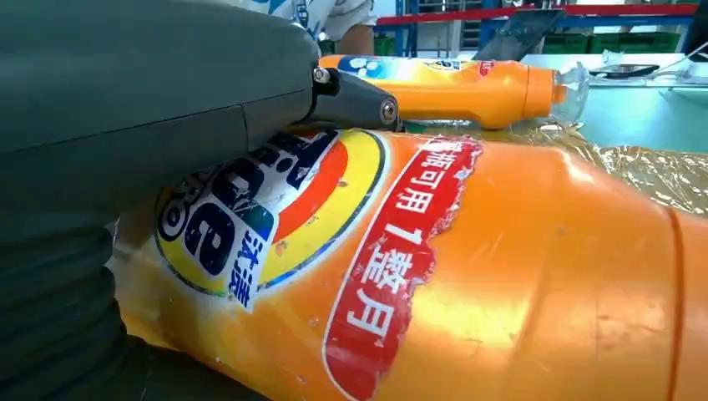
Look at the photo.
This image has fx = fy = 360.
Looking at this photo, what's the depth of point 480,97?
~39.2 centimetres.
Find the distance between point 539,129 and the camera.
~39.9 centimetres.
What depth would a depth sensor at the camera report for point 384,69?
~40.6 centimetres.
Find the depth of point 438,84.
~39.5 centimetres.
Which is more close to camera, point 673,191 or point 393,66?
Point 673,191.
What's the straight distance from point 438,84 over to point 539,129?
~12.4 centimetres.
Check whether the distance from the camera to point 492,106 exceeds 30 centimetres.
Yes.
